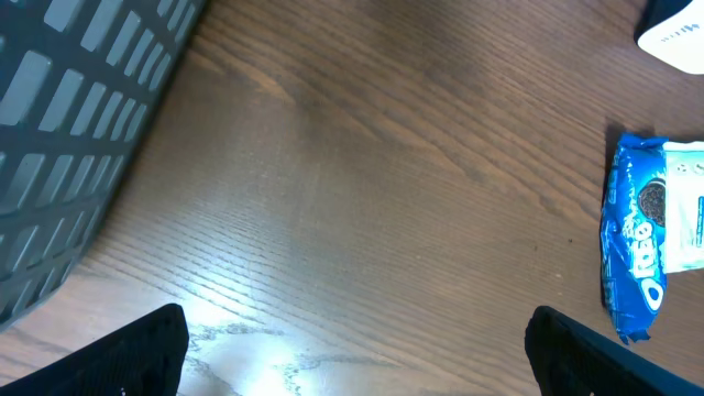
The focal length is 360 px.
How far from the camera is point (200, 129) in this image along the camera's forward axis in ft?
0.910

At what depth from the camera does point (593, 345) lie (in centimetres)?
7.2

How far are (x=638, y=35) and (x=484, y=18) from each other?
0.167m

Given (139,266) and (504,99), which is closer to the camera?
(139,266)

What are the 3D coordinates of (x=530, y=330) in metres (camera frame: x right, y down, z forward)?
(0.047, 0.035, 0.095)

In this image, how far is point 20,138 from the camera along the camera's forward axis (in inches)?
5.56

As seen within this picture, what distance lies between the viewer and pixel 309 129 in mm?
293

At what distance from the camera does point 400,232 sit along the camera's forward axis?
12.40 inches

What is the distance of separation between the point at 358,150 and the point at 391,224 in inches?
2.79

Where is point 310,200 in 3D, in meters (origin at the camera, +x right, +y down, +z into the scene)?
(-0.036, 0.001, 0.297)

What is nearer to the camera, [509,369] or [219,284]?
[219,284]

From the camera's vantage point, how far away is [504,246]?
1.101 ft

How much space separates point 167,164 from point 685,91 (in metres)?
0.502

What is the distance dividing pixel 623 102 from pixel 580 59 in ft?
0.213

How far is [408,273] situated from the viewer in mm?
319

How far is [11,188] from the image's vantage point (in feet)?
0.489

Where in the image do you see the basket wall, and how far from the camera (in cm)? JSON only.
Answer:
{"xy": [66, 143], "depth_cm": 17.3}

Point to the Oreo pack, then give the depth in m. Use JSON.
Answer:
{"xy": [637, 253], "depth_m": 0.337}

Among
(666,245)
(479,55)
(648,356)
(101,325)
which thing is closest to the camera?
(101,325)
